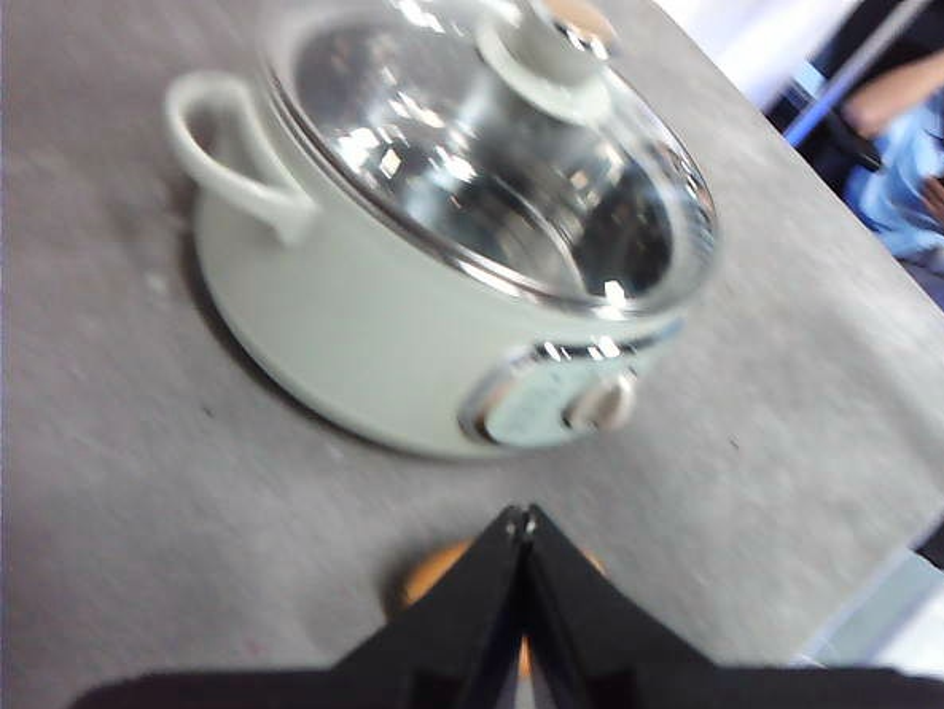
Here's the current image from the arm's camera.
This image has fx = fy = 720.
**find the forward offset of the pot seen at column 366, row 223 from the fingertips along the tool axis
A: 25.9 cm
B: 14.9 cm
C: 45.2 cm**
B: 14.9 cm

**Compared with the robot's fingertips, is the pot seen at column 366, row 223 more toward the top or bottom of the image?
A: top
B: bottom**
A: top

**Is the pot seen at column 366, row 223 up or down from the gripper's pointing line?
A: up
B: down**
A: up

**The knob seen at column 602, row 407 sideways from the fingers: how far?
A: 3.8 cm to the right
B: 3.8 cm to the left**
A: 3.8 cm to the right

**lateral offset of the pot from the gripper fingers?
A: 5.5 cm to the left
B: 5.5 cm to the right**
A: 5.5 cm to the left

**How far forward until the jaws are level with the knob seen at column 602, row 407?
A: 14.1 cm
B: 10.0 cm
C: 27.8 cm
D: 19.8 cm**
D: 19.8 cm

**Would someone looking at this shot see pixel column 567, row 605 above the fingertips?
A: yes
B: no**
B: no

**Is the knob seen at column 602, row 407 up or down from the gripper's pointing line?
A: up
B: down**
B: down

